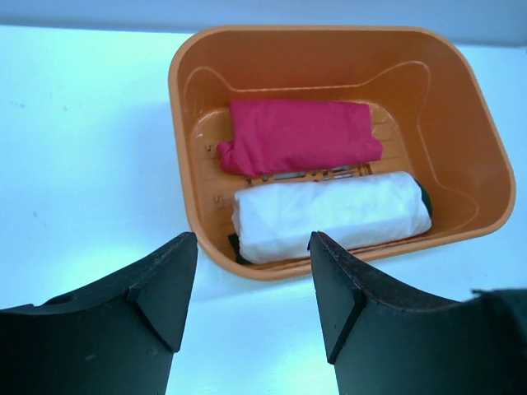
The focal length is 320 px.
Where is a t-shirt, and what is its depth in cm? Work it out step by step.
Location: (300, 136)
Edges: (297, 100), (301, 171)
Span in pixels = √((301 − 297)² + (171 − 100)²) = 71 px
True span ≈ 10.4 cm
Distance from the camera = focal length × true span ÷ span in pixels = 320 × 10.4 ÷ 71 = 46.9 cm
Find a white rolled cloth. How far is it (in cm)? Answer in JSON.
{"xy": [329, 214], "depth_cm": 42.0}
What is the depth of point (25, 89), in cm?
45.3
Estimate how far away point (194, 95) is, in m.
0.405
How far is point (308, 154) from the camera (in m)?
0.448
